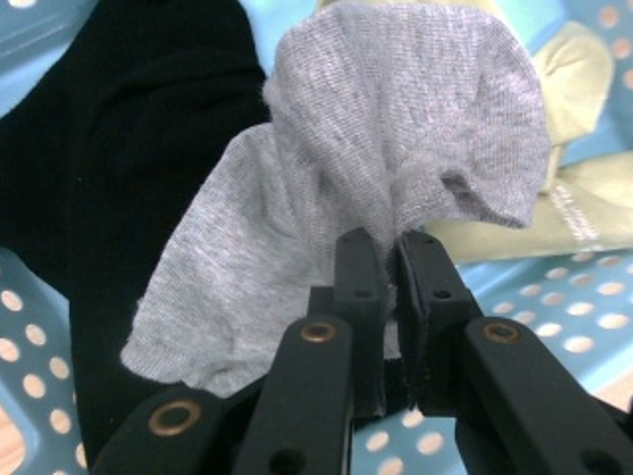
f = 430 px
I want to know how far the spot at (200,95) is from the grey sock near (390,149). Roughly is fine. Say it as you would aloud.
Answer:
Four inches.
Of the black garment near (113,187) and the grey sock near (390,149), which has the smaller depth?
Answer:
The grey sock.
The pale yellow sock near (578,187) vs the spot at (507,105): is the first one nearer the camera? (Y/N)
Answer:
N.
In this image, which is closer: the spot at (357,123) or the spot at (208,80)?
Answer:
The spot at (357,123).
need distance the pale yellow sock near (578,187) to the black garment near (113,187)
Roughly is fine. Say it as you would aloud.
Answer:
Eight inches.
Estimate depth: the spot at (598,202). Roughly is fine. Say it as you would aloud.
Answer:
Seven inches.
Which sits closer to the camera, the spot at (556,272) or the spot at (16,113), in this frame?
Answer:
The spot at (16,113).
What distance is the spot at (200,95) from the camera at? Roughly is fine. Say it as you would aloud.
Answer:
Seven inches.
